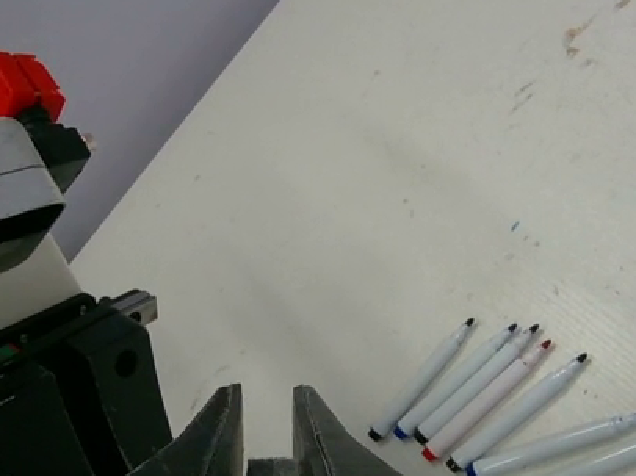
Question: How far in front of the tool tip does the white pen barrel near (592, 434) sit along the gripper's axis, ignoring sideways offset? No need to be exact.
Answer: Approximately 5 centimeters

Question: Is the white pen barrel near (592, 434) positioned to the left or right of the gripper in this frame?
Answer: Right

